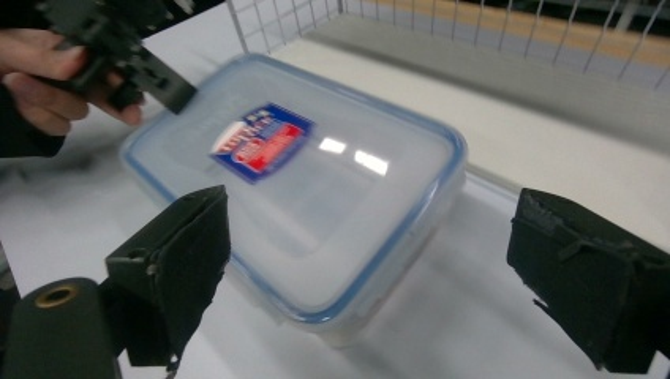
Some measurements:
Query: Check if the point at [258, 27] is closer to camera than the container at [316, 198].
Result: No
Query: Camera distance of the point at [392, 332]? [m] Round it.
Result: Close to 0.19 m.
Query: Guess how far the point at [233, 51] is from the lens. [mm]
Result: About 444 mm.
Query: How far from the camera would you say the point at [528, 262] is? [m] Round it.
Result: It's 0.08 m away.
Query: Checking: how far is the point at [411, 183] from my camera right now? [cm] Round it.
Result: Roughly 17 cm from the viewpoint.
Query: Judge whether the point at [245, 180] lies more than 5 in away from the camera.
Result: Yes
